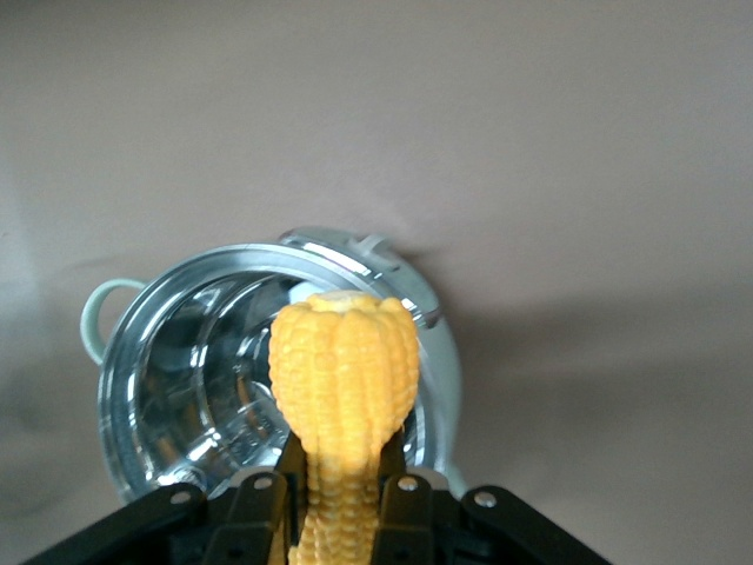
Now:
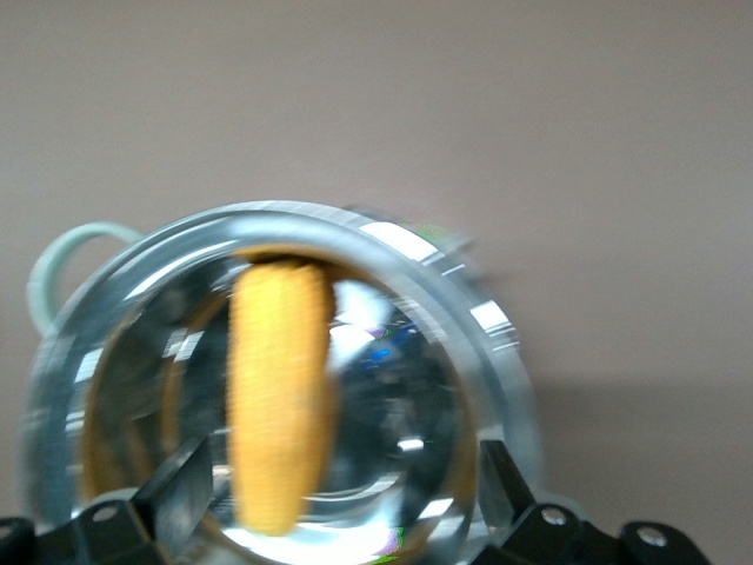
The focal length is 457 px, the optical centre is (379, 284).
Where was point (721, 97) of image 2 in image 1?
[597, 59]
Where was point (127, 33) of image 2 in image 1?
[103, 105]
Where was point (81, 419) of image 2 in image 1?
[134, 418]
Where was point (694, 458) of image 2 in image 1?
[617, 367]
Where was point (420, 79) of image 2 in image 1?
[343, 95]
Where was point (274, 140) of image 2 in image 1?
[237, 171]
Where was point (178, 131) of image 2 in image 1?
[161, 179]
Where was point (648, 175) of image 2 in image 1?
[546, 140]
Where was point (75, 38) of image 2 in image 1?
[65, 118]
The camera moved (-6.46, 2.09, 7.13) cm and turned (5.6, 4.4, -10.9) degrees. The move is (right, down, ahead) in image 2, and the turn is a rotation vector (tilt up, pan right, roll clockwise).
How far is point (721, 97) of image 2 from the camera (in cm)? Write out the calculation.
Match in image 1: (597, 59)
Lens distortion: small
Corrected for the turn = (597, 59) rotated by (-5.6, -4.4, 10.9) degrees = (580, 157)
Shift in x = 580 - 721 = -141 px
Pixels from centre = 580 - 379 = 201 px
Depth = (focal length × move right - pixels from centre × move ahead) / shift = (457 × (-6.46) - 201 × 7.13) / (-141) = (-2952.22 - 1433.13) / (-141) = -4385.35 / (-141) = 31.1 cm
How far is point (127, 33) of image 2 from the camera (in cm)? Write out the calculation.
Match in image 1: (103, 105)
Lens distortion: small
Corrected for the turn = (103, 105) rotated by (-5.6, -4.4, 10.9) degrees = (101, 96)
Shift in y = 96 - 33 = 63 px
Pixels from centre = 96 - 284 = -188 px
Depth = (focal length × move down - pixels from centre × move ahead) / shift = (457 × 2.09 - (-188) × 7.13) / 63 = (955.13 - (-1340.44)) / 63 = 2295.57 / 63 = 36.4 cm
